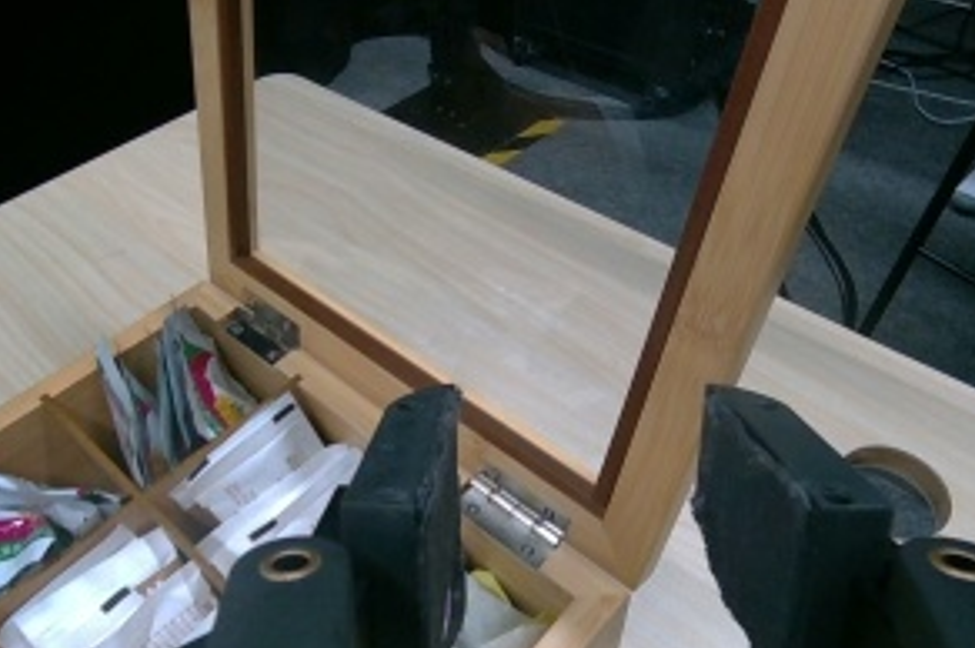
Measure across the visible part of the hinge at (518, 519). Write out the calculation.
Real size ≈ 3.7 cm
Edge pixels: (468, 482), (554, 546)
Size in the image = √((554 − 468)² + (546 − 482)²) = 107 px
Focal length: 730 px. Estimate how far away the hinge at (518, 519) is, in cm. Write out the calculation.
Depth = focal length × real size / size in the image = 730 × 3.7 / 107 = 25.2 cm
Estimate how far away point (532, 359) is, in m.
0.227
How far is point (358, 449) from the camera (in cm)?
26.7
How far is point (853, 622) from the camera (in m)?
0.073
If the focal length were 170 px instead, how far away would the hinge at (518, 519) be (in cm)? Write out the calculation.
Depth = focal length × real size / size in the image = 170 × 3.7 / 107 = 5.9 cm
